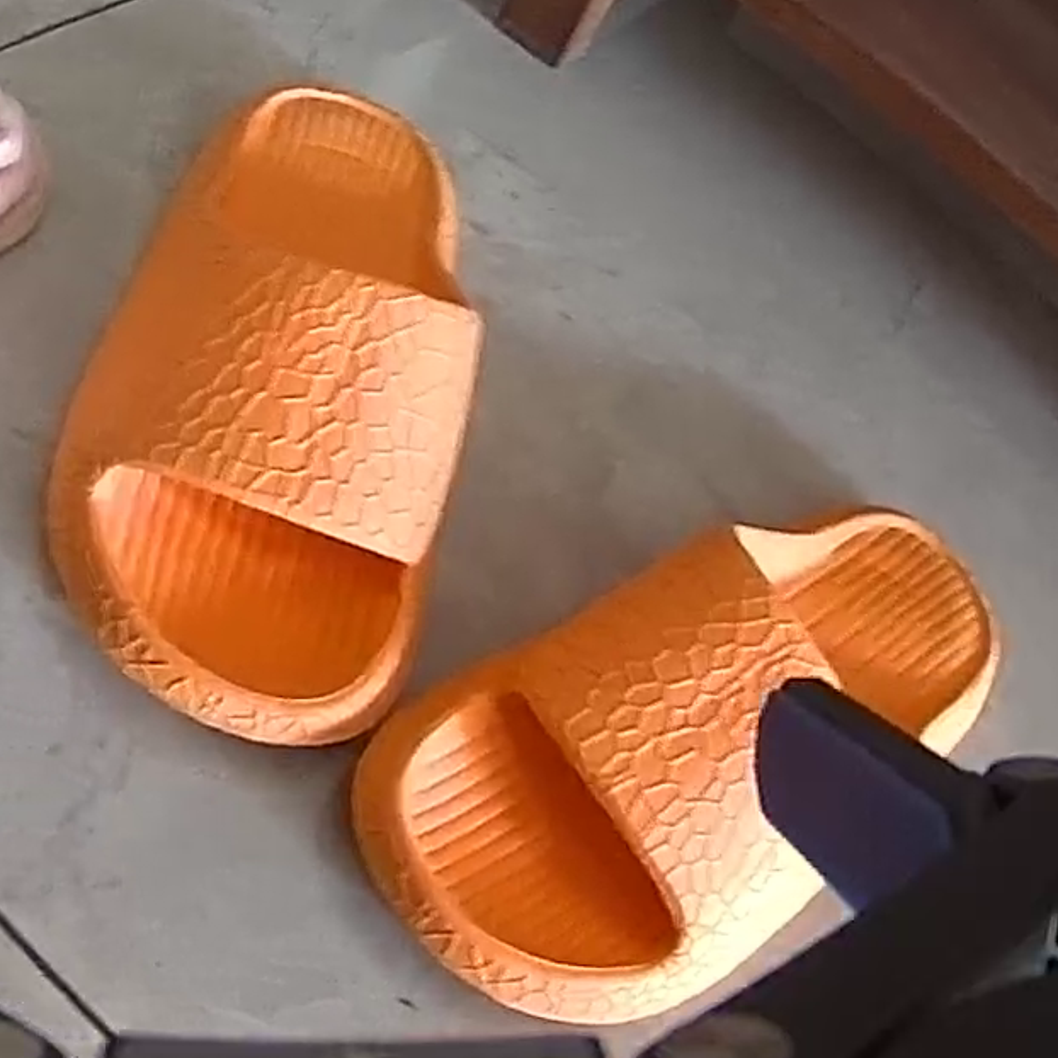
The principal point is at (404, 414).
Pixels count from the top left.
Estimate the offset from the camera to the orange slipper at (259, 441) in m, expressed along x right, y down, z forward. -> (-0.025, 0.015, 0.311)
